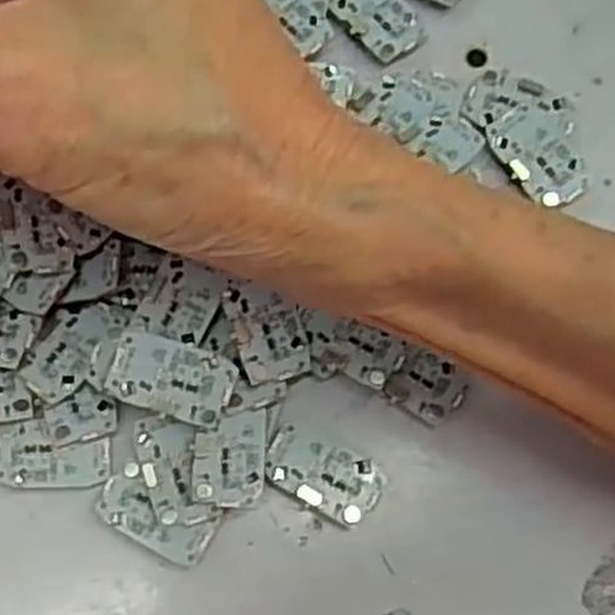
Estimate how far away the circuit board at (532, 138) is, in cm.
25.2
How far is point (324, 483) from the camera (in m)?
0.23
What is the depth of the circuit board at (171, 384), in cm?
22.2
